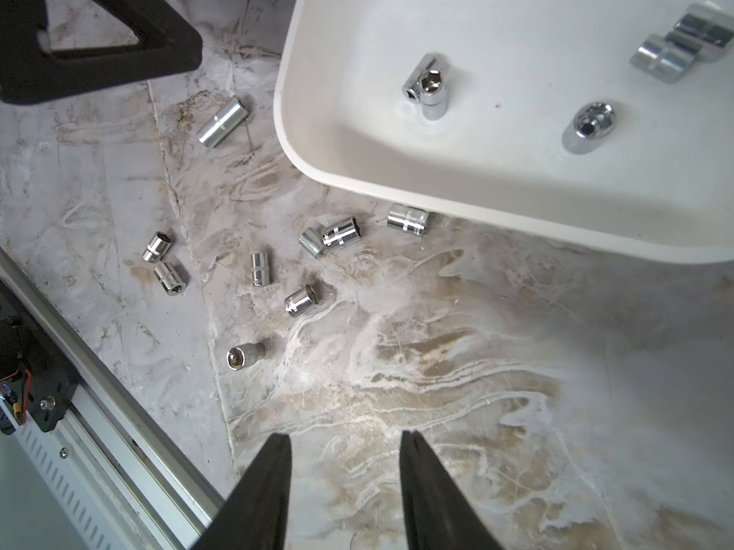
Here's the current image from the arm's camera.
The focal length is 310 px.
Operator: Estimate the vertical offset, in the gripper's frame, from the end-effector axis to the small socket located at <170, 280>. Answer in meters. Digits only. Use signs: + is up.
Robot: -0.041
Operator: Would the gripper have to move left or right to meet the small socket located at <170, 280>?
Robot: left
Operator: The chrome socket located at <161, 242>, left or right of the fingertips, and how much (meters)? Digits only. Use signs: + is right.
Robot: -0.171
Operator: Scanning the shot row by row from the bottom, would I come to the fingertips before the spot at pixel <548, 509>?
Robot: no
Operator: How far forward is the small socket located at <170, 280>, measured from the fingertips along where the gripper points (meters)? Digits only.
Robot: 0.179
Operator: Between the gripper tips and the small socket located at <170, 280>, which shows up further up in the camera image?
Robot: the small socket located at <170, 280>
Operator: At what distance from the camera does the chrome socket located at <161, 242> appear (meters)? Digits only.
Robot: 0.281
